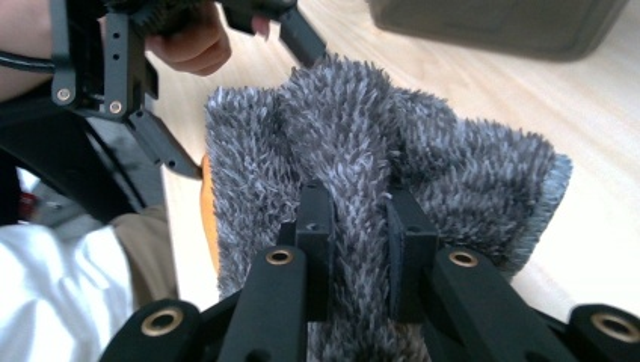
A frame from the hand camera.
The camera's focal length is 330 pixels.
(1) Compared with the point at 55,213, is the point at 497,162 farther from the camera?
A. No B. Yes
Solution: A
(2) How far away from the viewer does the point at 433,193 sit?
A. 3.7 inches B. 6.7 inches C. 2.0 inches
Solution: A
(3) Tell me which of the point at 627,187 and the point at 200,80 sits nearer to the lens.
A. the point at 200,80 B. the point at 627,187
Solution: B
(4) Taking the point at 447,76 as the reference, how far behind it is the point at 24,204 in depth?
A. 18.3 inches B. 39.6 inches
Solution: B
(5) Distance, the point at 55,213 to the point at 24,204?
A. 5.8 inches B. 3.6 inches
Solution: A
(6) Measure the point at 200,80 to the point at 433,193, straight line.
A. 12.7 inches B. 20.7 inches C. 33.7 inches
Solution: A
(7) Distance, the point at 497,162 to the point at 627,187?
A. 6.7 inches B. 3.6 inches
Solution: A
